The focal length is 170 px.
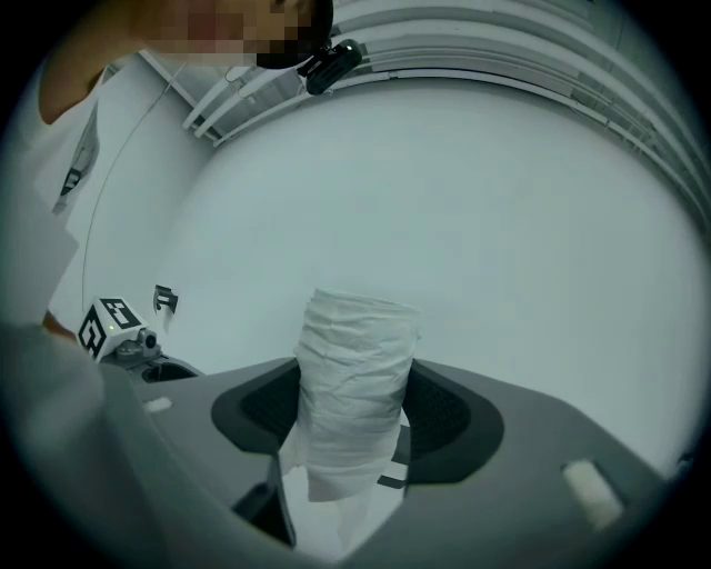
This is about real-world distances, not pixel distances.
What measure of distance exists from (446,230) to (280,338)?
46.5 centimetres

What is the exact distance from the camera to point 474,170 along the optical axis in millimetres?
365

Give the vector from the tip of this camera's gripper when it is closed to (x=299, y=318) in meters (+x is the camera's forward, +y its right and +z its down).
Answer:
(0.277, -0.129, 0.034)

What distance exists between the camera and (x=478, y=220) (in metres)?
0.325

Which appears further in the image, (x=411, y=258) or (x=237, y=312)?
(x=237, y=312)

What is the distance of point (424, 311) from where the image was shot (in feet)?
1.010

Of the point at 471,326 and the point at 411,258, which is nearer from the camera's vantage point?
the point at 471,326

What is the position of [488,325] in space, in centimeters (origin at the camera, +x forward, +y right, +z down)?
(26.3, 24.7, 8.1)

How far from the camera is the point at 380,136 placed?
1.684ft

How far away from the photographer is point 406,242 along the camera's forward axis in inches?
14.24

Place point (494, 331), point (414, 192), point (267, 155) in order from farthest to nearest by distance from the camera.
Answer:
point (267, 155), point (414, 192), point (494, 331)

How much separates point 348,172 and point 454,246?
0.401 metres

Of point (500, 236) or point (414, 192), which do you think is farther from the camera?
point (414, 192)

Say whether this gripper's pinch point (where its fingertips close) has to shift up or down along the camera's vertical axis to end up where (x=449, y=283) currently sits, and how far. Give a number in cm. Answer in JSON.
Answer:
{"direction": "up", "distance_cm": 4.9}

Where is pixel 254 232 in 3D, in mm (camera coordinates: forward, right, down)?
(538, -365, -176)

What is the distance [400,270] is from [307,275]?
22.7 cm

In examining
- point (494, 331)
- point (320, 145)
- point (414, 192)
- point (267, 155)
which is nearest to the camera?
point (494, 331)

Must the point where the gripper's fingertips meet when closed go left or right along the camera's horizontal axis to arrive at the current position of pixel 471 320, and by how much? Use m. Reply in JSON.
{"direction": "right", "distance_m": 0.223}

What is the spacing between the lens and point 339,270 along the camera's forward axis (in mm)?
390

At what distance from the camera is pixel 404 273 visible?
342 millimetres

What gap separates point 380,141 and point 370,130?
117 millimetres

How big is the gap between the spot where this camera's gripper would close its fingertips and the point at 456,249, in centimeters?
33.0

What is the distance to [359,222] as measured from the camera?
0.415 metres

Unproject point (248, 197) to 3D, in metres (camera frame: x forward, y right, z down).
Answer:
(0.644, -0.496, -0.388)

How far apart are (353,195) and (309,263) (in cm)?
23.5

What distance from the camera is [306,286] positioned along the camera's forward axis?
0.404 metres

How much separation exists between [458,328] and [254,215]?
74.4 cm
